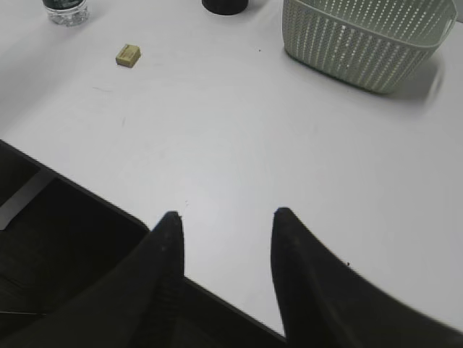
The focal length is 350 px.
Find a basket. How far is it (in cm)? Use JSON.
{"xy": [361, 43], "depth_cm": 42.9}
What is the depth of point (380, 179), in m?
0.405
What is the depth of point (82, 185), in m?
0.379
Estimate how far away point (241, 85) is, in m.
0.480
